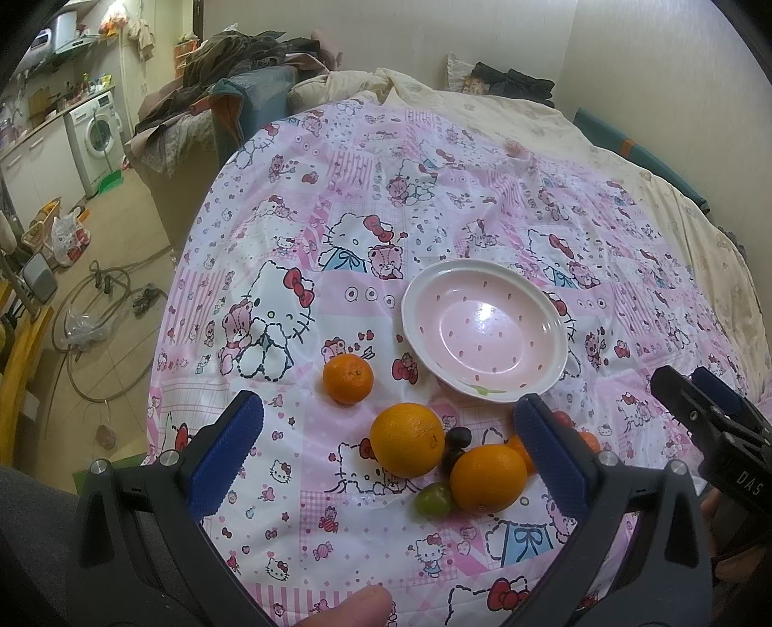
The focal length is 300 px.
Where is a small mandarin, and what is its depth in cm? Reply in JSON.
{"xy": [349, 377], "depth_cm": 24.3}
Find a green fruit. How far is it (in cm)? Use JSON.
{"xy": [433, 502], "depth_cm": 19.3}
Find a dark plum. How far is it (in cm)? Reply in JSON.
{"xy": [457, 438], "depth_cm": 23.8}
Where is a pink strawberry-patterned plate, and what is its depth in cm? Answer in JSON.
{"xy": [485, 331], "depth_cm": 33.6}
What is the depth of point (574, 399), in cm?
27.4
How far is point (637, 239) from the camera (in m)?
0.54
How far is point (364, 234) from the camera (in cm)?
39.5
